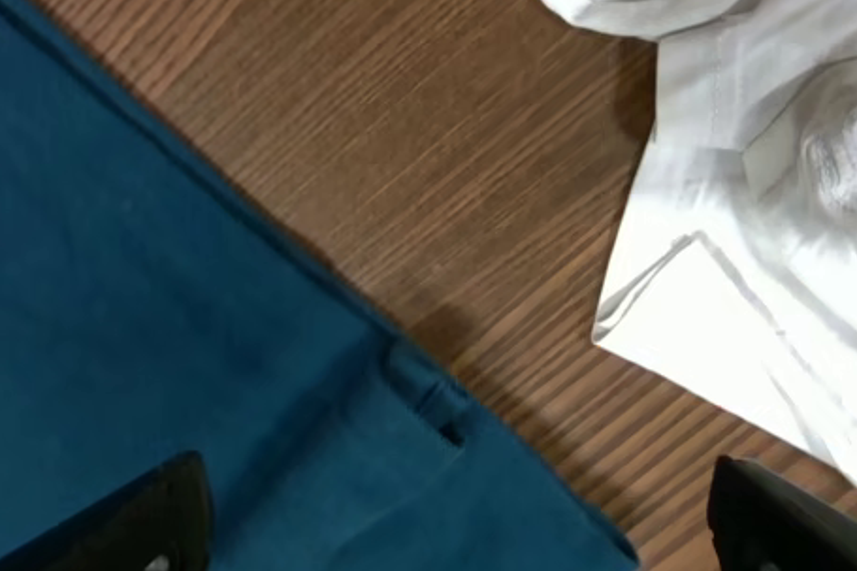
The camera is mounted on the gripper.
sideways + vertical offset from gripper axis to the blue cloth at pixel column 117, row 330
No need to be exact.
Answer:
Left by 12 centimetres and down by 3 centimetres
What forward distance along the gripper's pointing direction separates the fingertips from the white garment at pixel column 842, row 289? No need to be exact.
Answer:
9 centimetres
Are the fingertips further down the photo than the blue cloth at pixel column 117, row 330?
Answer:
Yes
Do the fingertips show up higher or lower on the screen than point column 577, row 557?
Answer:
Higher
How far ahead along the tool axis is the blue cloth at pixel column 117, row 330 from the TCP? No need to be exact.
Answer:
10 centimetres
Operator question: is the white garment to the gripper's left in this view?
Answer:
No
